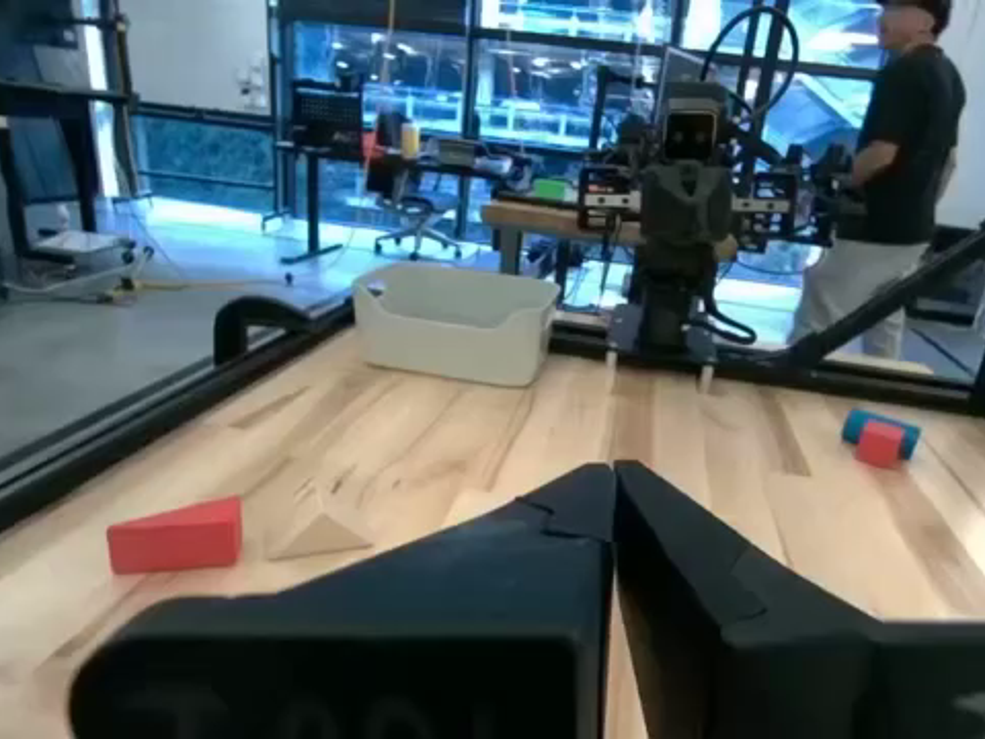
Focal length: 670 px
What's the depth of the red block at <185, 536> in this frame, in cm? Roughly 34.7 cm.
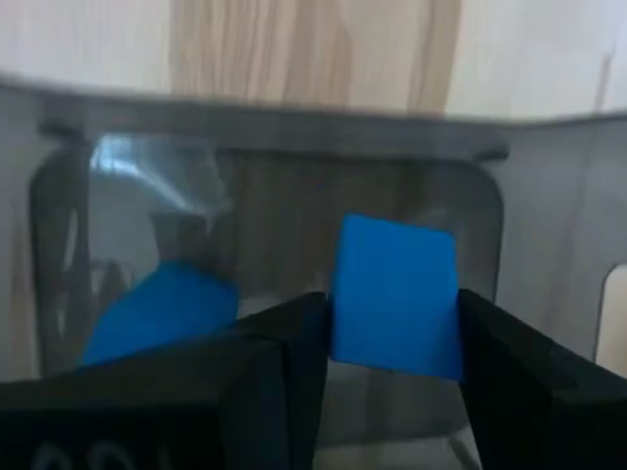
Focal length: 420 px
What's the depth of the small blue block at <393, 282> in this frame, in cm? Roughly 9.8 cm.
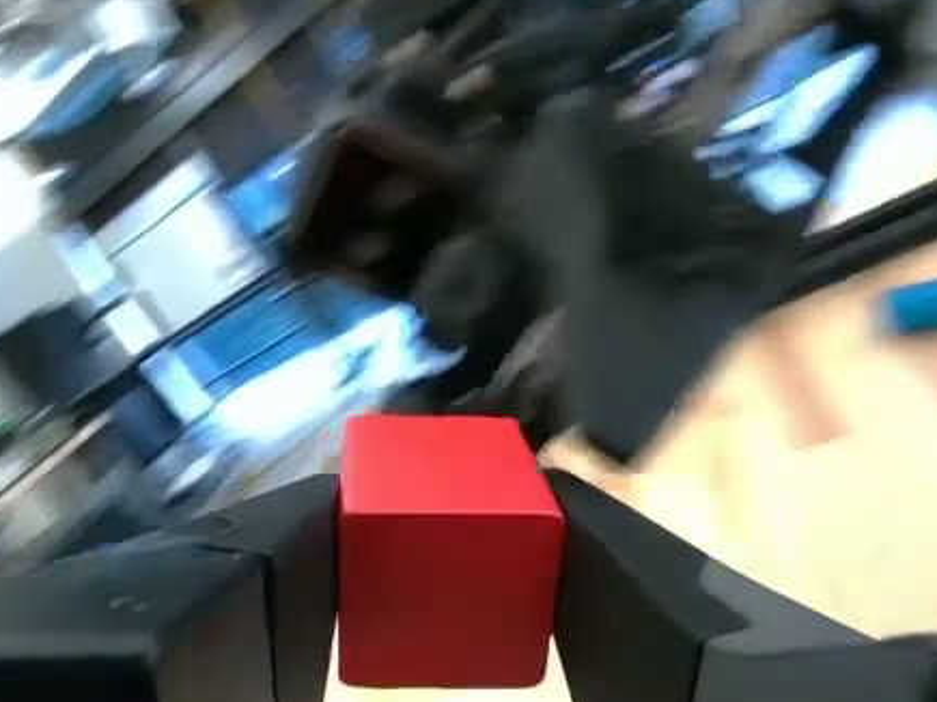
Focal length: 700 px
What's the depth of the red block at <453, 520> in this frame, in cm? Roughly 8.8 cm.
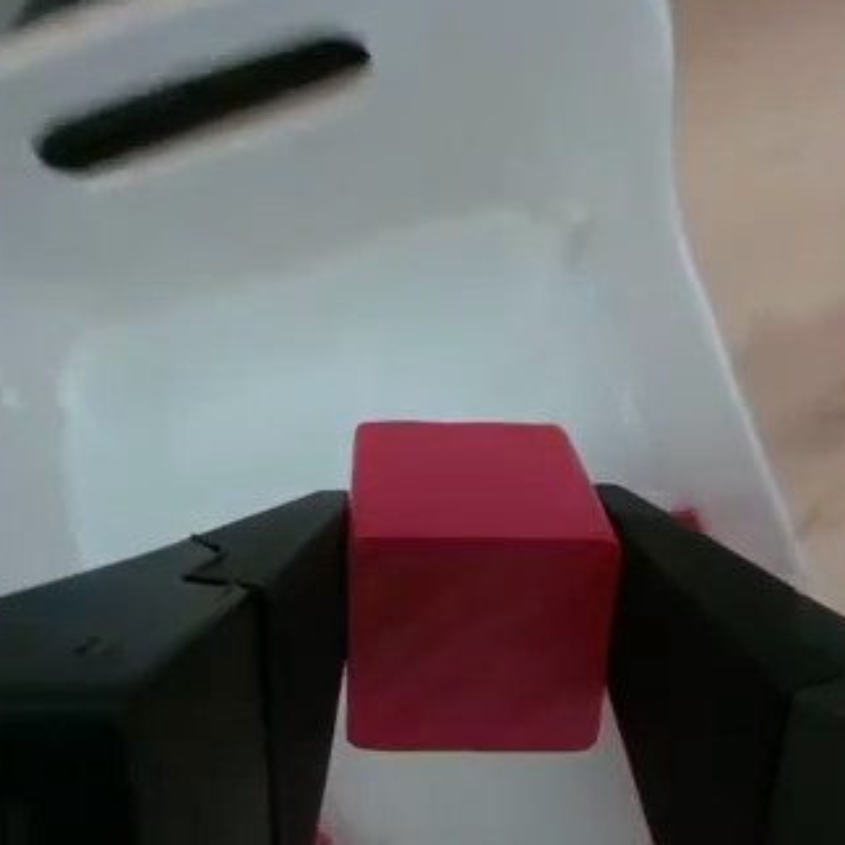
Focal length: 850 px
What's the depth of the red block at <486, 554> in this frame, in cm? Roughly 8.6 cm.
